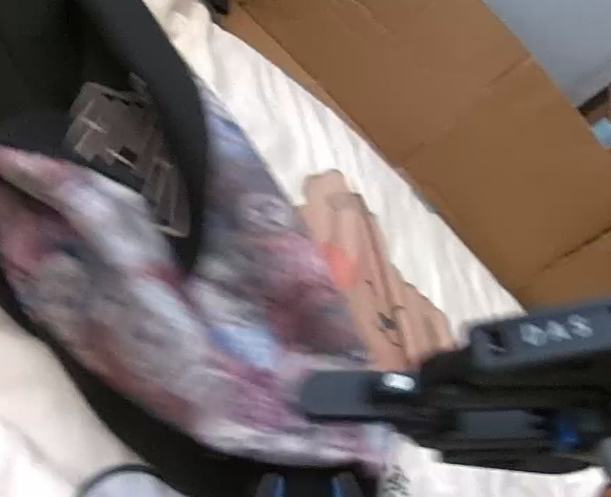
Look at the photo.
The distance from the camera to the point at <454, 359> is 13.9 cm.
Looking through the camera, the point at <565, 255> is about 56.4 cm away.
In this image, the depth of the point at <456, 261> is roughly 54.1 cm.
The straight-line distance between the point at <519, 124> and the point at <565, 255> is 16.2 cm.
